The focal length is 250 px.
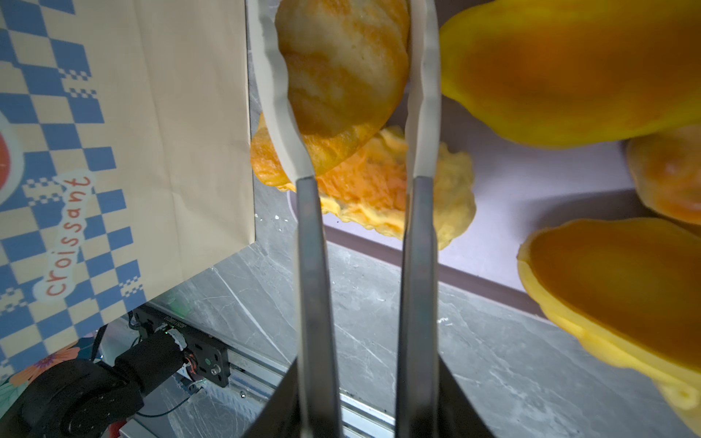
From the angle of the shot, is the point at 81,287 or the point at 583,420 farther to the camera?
the point at 583,420

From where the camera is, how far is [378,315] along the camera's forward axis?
0.752ft

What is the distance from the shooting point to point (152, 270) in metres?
0.171

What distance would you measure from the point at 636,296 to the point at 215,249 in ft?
0.897

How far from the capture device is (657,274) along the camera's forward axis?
0.354 ft

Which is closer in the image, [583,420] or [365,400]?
[583,420]

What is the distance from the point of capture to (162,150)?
15.9 centimetres

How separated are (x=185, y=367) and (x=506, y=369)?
0.438m

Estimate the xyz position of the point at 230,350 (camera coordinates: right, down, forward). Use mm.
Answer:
(-191, 181, 342)

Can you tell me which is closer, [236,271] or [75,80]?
[75,80]

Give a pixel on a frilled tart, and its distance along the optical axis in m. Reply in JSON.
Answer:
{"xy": [379, 197], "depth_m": 0.147}

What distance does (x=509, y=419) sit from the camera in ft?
0.678

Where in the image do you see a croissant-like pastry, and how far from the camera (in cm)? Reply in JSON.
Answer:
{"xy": [341, 76], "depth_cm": 9.9}

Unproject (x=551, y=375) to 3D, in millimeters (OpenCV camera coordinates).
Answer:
(138, 115, 183)

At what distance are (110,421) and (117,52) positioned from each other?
365 mm

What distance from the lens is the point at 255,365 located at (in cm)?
32.7

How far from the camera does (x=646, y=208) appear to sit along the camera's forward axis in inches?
5.31

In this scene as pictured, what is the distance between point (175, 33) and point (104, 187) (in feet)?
0.322

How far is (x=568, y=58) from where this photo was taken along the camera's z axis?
4.11 inches
